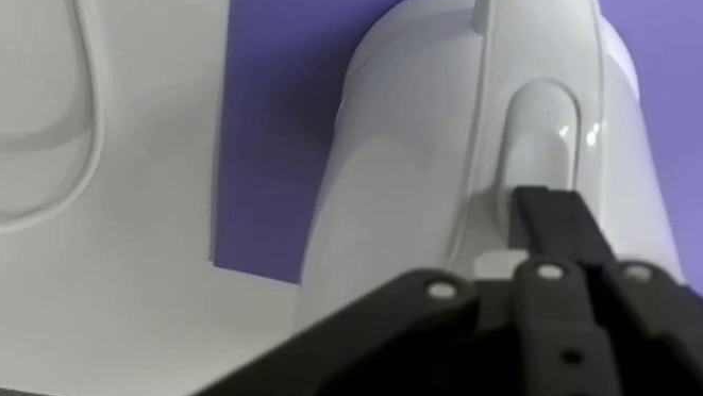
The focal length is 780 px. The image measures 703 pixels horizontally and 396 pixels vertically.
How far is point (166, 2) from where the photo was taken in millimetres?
354

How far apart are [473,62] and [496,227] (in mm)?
98

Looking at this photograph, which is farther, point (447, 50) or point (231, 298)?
point (231, 298)

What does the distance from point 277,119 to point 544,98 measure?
225 millimetres

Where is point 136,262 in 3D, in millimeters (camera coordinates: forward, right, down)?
(464, -123, 37)

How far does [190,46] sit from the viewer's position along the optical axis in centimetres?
36.7

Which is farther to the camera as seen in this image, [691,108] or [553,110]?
[691,108]

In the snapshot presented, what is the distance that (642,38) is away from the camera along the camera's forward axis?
326 mm

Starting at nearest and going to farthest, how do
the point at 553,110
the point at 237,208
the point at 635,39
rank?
the point at 553,110 → the point at 635,39 → the point at 237,208

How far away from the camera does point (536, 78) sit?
0.18m

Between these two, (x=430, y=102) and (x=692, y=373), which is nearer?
(x=692, y=373)

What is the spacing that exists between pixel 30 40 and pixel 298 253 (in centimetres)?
17.3

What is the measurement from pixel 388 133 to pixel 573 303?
0.15 m

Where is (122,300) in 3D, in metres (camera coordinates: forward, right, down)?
(0.487, -0.137, 0.061)

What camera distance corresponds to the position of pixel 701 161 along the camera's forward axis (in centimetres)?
36.0

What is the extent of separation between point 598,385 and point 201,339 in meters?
0.43

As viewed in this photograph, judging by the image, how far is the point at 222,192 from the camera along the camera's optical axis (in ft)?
1.38

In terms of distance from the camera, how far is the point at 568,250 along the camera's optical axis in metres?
0.14

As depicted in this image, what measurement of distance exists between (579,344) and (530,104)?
87 mm

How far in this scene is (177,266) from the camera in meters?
0.46

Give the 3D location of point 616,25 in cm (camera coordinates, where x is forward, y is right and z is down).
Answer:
(32.4, 11.4, -7.4)

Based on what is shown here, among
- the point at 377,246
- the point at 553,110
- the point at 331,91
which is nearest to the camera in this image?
the point at 553,110

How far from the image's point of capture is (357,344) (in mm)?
107
